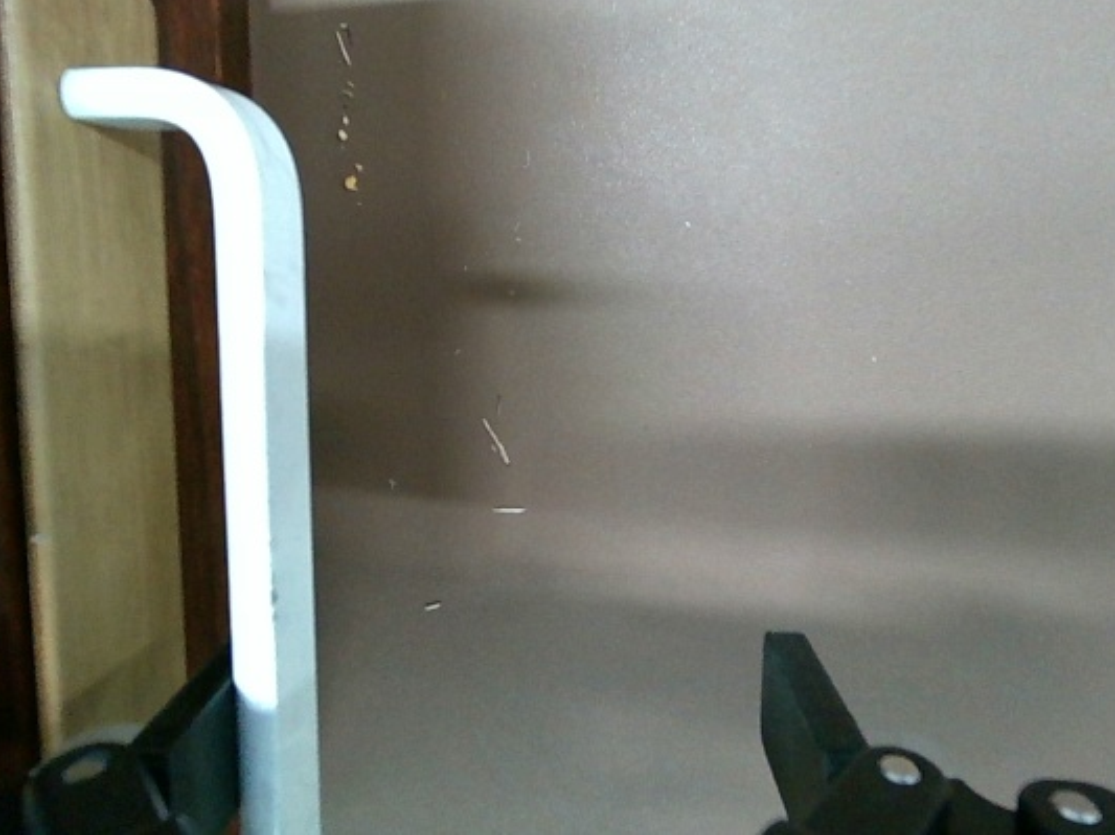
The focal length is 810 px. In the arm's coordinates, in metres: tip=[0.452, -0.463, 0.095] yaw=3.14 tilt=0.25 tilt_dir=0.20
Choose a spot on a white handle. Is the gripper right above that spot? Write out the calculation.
White handle: pixel (247, 160)
Spot straight below the gripper: (624, 488)
Error right in the picture ≈ -0.028 m
Error up in the picture ≈ 0.095 m
Picture right, in the arm's axes = (cos(yaw), sin(yaw)) = (cos(3.14), sin(3.14)) = (-1.000, 0.002)
Picture up, in the arm's axes = (-sin(yaw), cos(yaw)) = (-0.002, -1.000)
Move = error right × picture right + error up × picture up = -0.028 × (-1.000, 0.002) + 0.095 × (-0.002, -1.000) = (0.028, -0.095) m
New position = tip + move = (0.452, -0.463) + (0.028, -0.095) = (0.480, -0.558) m
Length of the move = √(0.028² + (-0.095)²) = 0.099 m
Lined up (within 0.02 m)? 0.099 ≥ 0.02, so no
